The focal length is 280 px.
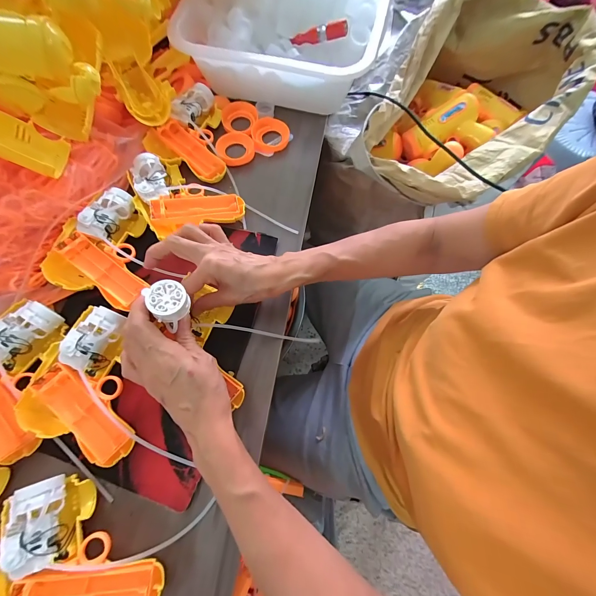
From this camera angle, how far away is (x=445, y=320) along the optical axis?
26.8 cm

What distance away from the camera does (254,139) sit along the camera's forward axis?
1.403 ft

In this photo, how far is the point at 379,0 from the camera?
0.41m

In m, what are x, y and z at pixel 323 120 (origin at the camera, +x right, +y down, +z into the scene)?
(0.042, -0.298, 0.470)

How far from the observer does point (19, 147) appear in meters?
0.32

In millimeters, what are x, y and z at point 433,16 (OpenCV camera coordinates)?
(261, -543, 541)

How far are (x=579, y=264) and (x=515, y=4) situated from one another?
713 millimetres

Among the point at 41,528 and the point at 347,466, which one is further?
the point at 347,466

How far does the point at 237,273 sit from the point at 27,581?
0.31m

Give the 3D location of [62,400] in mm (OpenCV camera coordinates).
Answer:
(-242, 105, 288)

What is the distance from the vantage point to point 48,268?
32.5 centimetres

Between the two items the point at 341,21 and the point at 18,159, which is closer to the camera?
the point at 18,159

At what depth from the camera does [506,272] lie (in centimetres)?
23.6

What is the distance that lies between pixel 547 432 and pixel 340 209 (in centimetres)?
48.9

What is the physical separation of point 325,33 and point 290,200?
24.4 centimetres

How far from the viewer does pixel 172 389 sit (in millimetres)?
248

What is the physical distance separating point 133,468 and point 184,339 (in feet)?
0.48

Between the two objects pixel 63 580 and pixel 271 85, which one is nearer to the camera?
pixel 63 580

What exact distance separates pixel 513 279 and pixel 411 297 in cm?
25.3

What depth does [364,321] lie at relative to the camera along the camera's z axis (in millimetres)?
473

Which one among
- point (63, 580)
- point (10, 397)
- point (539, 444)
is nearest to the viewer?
point (539, 444)

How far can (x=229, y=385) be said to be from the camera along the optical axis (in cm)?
29.9

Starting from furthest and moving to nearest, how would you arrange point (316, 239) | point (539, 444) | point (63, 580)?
point (316, 239) > point (63, 580) > point (539, 444)
